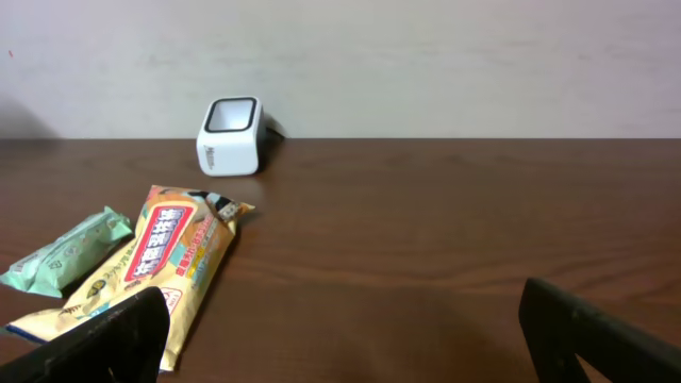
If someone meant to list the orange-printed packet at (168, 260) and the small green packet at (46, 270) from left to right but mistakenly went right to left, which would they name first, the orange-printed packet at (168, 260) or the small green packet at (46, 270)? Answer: The orange-printed packet
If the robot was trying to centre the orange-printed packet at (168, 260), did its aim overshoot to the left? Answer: No
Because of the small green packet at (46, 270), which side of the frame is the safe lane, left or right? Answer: Right
